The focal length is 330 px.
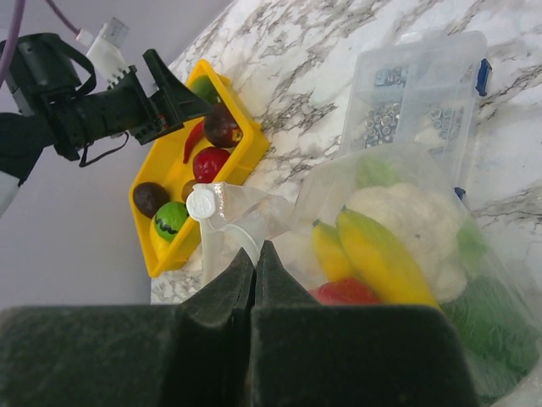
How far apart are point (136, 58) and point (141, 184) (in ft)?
1.145

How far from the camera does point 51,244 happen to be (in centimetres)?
70.5

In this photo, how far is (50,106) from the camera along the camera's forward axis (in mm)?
373

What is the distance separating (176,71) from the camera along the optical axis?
32.51 inches

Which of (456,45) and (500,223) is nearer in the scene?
(500,223)

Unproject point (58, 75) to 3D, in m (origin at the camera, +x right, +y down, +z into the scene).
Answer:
(-0.244, -0.147, 0.374)

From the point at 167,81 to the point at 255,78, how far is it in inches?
7.59

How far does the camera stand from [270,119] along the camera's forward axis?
0.552m

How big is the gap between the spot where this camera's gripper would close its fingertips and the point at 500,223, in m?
0.270

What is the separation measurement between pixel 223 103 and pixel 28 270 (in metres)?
0.524

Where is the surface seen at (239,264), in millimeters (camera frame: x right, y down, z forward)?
(-12, 20, 115)

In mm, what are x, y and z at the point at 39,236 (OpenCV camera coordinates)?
(-493, 67, 693)

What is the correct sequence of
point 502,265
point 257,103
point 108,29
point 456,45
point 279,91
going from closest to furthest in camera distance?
point 502,265 < point 456,45 < point 108,29 < point 279,91 < point 257,103

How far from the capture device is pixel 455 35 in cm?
35.7

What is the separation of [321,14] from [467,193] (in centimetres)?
34.7

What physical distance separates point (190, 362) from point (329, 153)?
43.3 cm

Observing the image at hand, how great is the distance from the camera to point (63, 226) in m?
0.727

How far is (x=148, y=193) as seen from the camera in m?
0.718

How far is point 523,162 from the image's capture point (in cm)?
30.0

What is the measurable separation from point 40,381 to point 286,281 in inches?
2.87

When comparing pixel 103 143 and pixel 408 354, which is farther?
pixel 103 143

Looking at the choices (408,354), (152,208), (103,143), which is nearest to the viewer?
(408,354)

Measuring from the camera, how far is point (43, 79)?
366 mm

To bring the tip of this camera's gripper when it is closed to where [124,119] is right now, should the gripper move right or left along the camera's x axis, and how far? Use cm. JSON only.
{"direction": "left", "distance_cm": 19.0}

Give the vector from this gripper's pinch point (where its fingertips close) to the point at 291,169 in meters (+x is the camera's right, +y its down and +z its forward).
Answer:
(0.034, -0.074, 0.356)

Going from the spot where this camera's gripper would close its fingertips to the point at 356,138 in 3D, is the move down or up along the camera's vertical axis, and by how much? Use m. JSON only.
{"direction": "up", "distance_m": 0.105}

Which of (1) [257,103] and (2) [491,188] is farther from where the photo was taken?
(1) [257,103]
